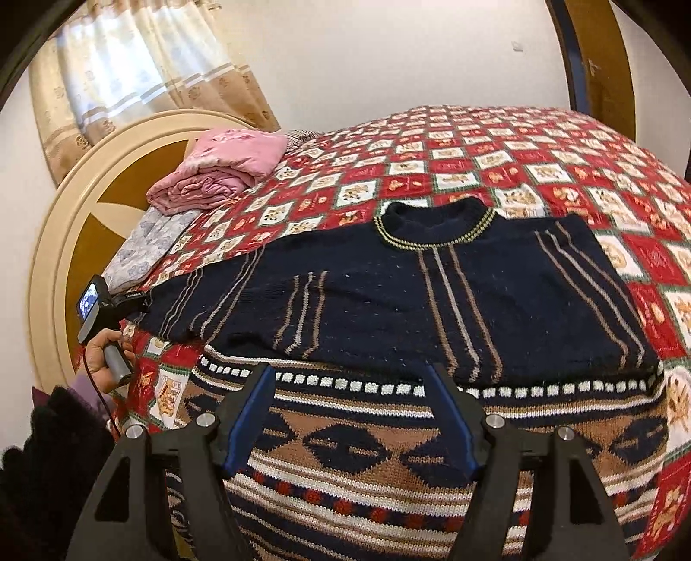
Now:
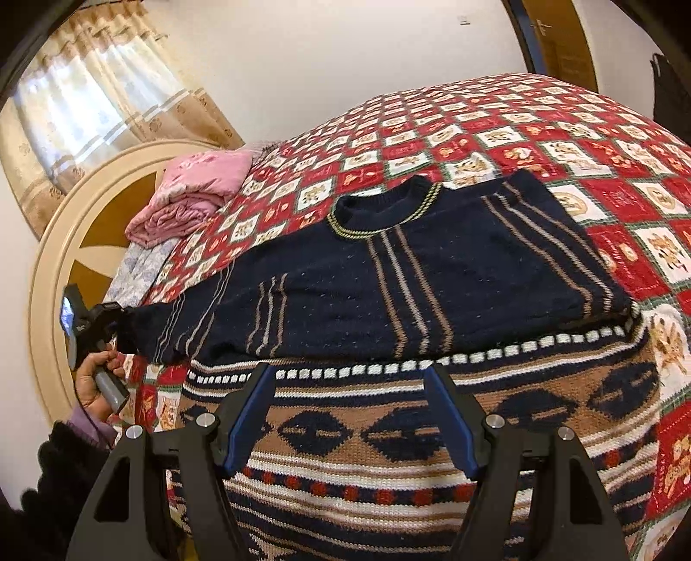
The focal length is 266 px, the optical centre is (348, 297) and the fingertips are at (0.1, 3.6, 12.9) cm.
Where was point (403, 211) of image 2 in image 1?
[455, 230]
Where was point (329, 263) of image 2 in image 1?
[375, 270]
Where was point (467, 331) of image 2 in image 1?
[515, 366]
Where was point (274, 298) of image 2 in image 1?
[310, 295]
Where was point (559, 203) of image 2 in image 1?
[604, 254]
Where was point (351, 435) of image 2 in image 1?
[389, 456]
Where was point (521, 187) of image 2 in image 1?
[571, 230]
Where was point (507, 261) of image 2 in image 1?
[555, 302]
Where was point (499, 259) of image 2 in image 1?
[548, 299]
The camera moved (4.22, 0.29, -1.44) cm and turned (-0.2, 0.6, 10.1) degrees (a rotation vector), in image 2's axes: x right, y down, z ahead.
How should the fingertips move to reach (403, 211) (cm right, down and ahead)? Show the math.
Same point in image 1: (455, 230)
Lens distortion: too large to triangulate
Depth by eye ≈ 30.3 cm
Right of the camera ≈ 6.6 cm
Down from the camera ≈ -10.3 cm
From the fingertips = (right, down, depth) − fingertips = (6.6, -10.3, 30.3) − (0.1, 3.6, 12.9) = (6.5, -13.9, 17.4) cm
Between the fingers? no
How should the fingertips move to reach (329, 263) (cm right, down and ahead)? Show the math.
Same point in image 1: (375, 270)
Lens distortion: small
Without the rotation = (375, 270) rotated by (0.2, -0.6, -10.1) degrees = (367, 265)
Disparity in x = 367 − 329 = 38 px
Pixels from centre = 367 − 348 = 19 px
Depth = (focal length × move right − pixels from centre × move ahead) / disparity = (266 × 4.22 − 19 × (-1.44)) / 38 = (1122.52 − (-27.36)) / 38 = 1149.88 / 38 = 30.3 cm
Right of the camera = (x − centre x) × depth / focal length = (329 − 348) × 30.3 / 266 = -2.2 cm
Down from the camera = (y − centre y) × depth / focal length = (263 − 297) × 30.3 / 266 = -3.9 cm
From the fingertips = (right, down, depth) − fingertips = (-2.2, -3.9, 30.3) − (0.1, 3.6, 12.9) = (-2.3, -7.5, 17.4) cm
Between the fingers? no
